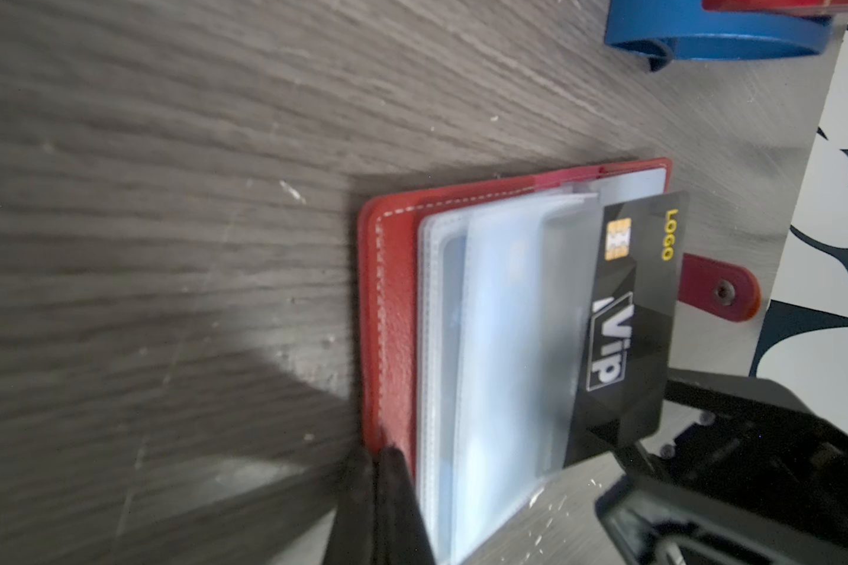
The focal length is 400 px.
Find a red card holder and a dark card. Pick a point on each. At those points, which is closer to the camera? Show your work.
Red card holder: pixel (392, 215), depth: about 8.1 cm
Dark card: pixel (621, 385), depth: about 12.9 cm
Comparison: 8.1 < 12.9
Closer: red card holder
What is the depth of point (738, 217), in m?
0.30
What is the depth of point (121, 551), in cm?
6.5
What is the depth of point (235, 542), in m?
0.08
